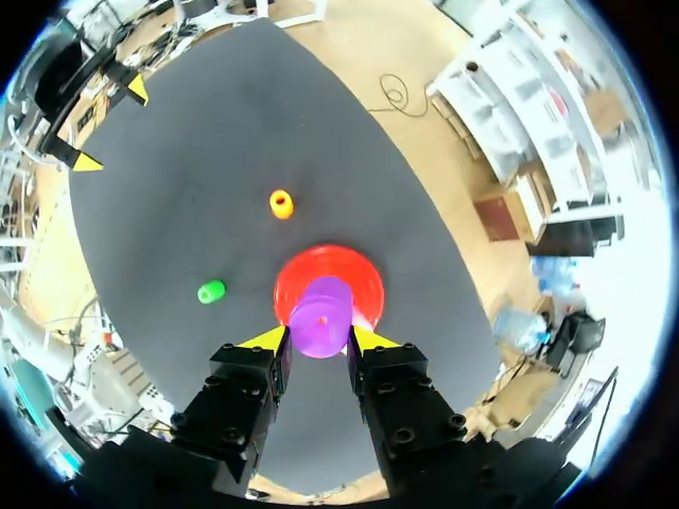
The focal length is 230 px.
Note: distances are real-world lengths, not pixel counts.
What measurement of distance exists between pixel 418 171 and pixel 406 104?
483 mm

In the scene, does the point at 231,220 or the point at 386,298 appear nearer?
the point at 231,220

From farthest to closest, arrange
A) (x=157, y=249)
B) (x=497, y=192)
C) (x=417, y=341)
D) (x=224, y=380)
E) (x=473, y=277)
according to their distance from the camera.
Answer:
1. (x=473, y=277)
2. (x=497, y=192)
3. (x=417, y=341)
4. (x=157, y=249)
5. (x=224, y=380)

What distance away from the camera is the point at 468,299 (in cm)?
38.4

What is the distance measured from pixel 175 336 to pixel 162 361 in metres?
0.080

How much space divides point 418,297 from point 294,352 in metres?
0.235

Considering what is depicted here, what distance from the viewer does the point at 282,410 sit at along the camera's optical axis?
344mm

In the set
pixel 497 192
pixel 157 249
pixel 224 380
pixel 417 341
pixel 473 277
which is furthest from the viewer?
pixel 473 277

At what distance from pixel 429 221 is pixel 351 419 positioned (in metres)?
0.421

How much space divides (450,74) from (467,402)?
1.649 meters

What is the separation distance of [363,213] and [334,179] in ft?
0.236

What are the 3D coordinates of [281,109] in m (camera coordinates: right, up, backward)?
(-0.081, 0.246, -0.339)

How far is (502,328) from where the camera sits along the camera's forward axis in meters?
1.127

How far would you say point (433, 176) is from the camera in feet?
3.872

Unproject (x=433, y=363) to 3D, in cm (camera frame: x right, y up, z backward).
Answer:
(21.6, -23.5, -37.6)

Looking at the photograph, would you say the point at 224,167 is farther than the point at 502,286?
No

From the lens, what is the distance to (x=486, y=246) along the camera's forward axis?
1228mm

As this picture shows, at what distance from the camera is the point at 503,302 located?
1254mm

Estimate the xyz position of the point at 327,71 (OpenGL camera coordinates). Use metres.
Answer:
(0.000, 0.352, -0.347)

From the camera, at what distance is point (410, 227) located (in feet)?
1.201

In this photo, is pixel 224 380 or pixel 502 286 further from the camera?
pixel 502 286

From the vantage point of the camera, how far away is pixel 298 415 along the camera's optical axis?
34.7cm

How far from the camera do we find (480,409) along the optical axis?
0.937m
